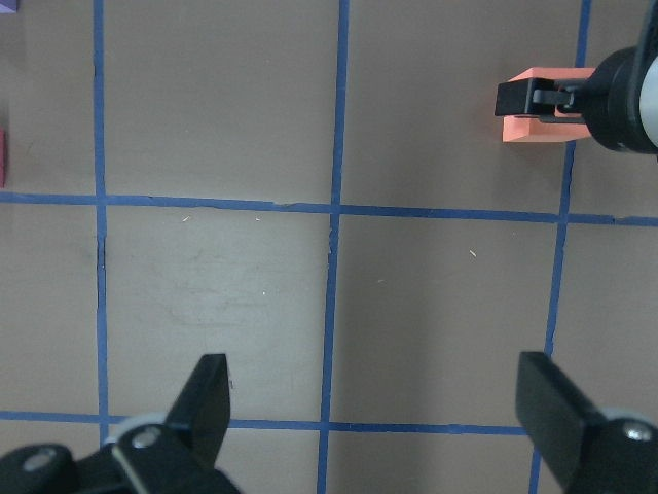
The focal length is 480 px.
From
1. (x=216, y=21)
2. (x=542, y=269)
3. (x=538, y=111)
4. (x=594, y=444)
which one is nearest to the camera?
(x=594, y=444)

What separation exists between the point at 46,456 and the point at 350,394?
1.443ft

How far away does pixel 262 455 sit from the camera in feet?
1.68

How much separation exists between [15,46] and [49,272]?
0.23 meters

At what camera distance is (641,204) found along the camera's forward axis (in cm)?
50.4

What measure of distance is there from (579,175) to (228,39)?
0.39 m

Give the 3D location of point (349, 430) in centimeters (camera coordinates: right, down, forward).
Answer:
(1.7, 19.9, 51.2)

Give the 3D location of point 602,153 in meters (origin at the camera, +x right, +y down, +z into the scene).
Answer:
(0.283, -0.097, 0.499)

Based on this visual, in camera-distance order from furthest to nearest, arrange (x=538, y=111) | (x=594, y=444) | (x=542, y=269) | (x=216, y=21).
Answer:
(x=542, y=269), (x=216, y=21), (x=538, y=111), (x=594, y=444)

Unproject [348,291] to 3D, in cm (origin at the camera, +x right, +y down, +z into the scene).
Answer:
(1.5, 4.8, 50.0)

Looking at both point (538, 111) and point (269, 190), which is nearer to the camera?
point (538, 111)

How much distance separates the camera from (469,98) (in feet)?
1.60

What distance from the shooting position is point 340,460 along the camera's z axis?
0.51m

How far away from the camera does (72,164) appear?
48.0 centimetres

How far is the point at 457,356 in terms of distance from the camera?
0.51 metres

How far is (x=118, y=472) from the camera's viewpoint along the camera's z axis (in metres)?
0.09

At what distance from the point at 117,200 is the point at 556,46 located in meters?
0.48

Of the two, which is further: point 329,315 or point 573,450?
point 329,315

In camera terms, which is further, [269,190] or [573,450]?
[269,190]

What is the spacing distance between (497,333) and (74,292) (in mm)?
446

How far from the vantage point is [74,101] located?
47.5 centimetres

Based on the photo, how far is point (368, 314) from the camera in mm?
503

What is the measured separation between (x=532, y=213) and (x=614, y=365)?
0.625 ft
